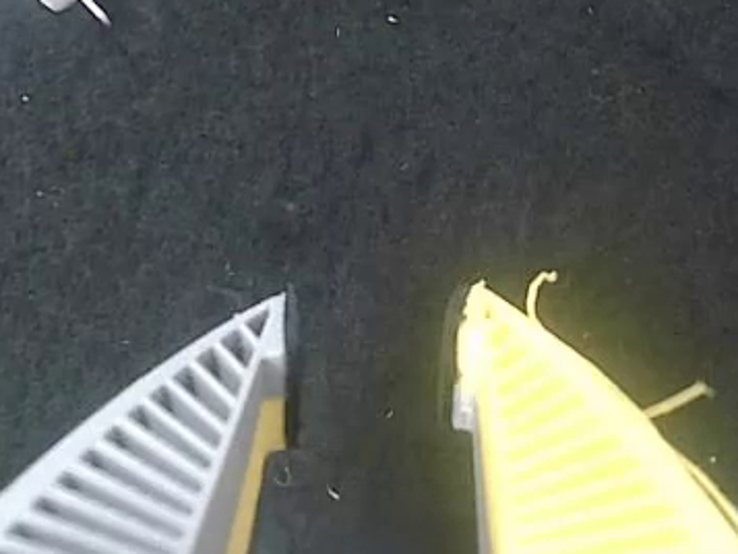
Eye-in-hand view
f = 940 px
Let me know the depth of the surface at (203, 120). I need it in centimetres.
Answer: Roughly 18.8 cm.
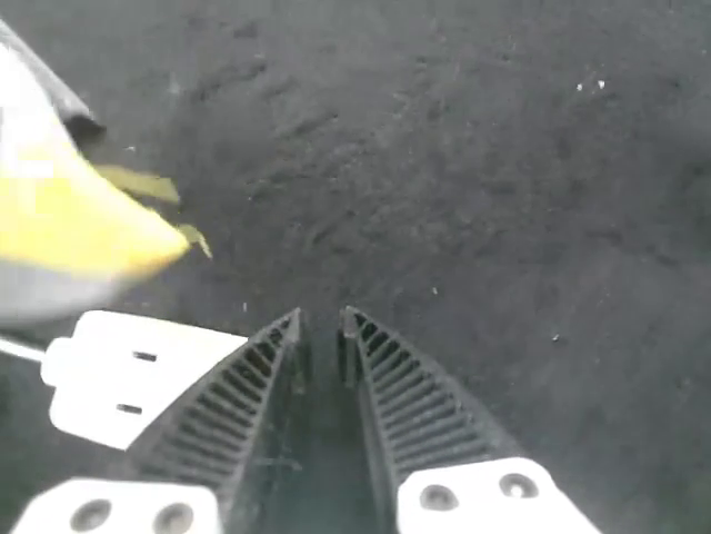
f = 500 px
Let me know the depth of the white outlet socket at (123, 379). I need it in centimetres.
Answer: Roughly 12.9 cm.
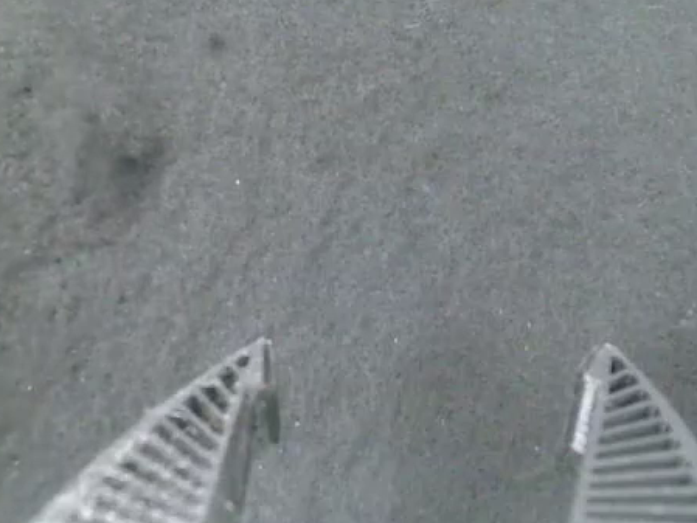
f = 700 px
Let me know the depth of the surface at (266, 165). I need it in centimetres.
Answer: Roughly 19.4 cm.
